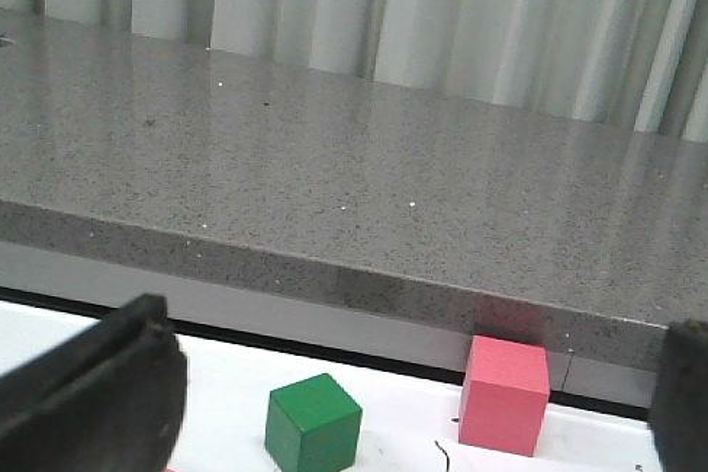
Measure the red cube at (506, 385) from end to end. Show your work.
True size ≈ 8.1 cm
Endpoints: (496, 448), (514, 342)
Size in pixels = √((514 − 496)² + (448 − 342)²) = 108 px
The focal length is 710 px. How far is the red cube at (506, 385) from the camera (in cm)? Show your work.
Distance = focal length × true size ÷ size in pixels = 710 × 8.1 ÷ 108 = 53.2 cm
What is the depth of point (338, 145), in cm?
85.1
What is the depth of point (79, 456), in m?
0.08
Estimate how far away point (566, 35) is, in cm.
114.9
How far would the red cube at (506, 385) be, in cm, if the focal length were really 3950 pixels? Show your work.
Distance = focal length × true size ÷ size in pixels = 3950 × 8.1 ÷ 108 = 296.2 cm
